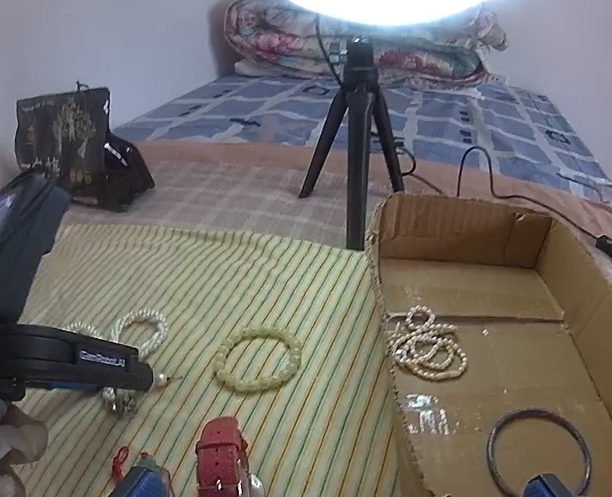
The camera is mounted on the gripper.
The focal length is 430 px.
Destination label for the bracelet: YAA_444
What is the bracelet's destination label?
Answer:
The bracelet's destination label is YAA_444.
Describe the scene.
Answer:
Several pieces of jewelry, including beaded strands and a red-strapped watch, lie on a striped cloth beside an open cardboard box. The box holds a beaded strand and a ring-shaped bangle. Behind them are a black tripod with a bright light, a patterned blue sheet and folded floral bedding.
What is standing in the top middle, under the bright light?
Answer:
It is a black tripod stand.
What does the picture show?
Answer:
A gripper is held over jewelry on a striped cloth, next to an open cardboard box with more jewelry inside.
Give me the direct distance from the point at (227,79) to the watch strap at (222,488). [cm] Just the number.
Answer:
123.3
